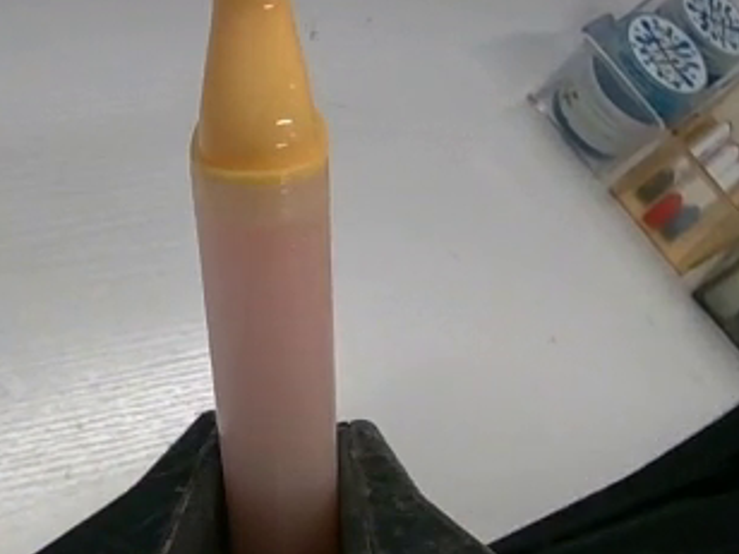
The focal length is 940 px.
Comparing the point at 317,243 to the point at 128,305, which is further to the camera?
the point at 128,305

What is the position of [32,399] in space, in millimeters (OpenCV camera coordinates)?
(-141, 51, 384)

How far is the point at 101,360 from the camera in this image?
40.5 centimetres

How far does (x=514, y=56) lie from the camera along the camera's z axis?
2.096ft

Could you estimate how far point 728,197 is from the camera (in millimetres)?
589

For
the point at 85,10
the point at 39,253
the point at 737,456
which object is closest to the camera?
the point at 737,456

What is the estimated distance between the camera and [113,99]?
473mm

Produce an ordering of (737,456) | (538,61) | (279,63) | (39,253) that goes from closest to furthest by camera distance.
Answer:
(279,63) < (737,456) < (39,253) < (538,61)

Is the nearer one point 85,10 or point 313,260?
point 313,260

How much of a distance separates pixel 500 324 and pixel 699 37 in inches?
9.61

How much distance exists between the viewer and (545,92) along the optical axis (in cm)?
62.5

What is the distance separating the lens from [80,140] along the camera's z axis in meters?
0.452

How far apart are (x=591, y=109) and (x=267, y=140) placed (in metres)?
0.533

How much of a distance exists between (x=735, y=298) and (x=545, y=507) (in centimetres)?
20.5

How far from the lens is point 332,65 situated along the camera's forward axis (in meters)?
0.556

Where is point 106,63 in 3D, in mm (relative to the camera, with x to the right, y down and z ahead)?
(-135, -109, 481)

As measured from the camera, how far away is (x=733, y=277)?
1.931 ft

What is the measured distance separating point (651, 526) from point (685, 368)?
410 mm

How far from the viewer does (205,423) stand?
0.429 feet

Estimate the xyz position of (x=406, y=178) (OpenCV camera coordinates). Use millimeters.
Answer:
(21, -55, 541)

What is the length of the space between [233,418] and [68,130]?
37.6cm

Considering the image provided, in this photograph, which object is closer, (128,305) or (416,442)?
(128,305)
